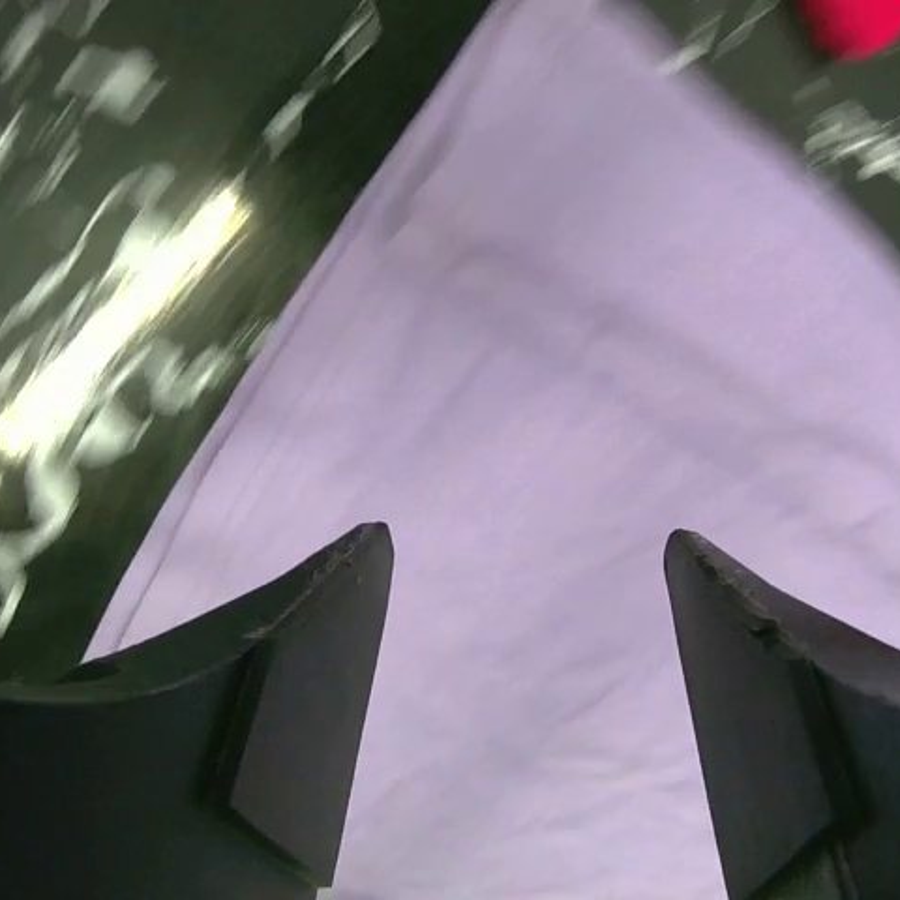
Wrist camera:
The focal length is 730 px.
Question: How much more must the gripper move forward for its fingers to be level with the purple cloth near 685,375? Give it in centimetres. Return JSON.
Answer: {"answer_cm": 12.4}

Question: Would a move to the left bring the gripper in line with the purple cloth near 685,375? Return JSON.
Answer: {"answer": false}

